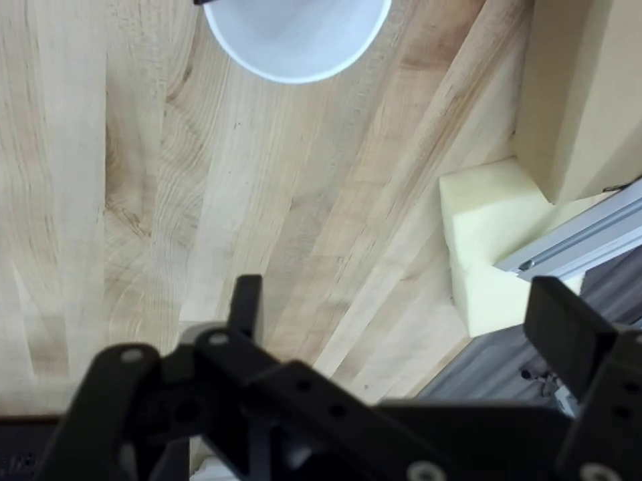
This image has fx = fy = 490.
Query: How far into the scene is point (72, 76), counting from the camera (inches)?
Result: 13.9 inches.
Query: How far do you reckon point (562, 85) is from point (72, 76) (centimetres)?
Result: Just about 35.1 centimetres.
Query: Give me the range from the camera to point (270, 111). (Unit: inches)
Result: It's roughly 16.1 inches from the lens.
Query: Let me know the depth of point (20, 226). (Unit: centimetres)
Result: It's about 45.2 centimetres away.
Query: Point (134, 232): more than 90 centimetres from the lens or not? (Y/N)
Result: N
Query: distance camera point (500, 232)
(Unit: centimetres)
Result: I'd say 49.2 centimetres.
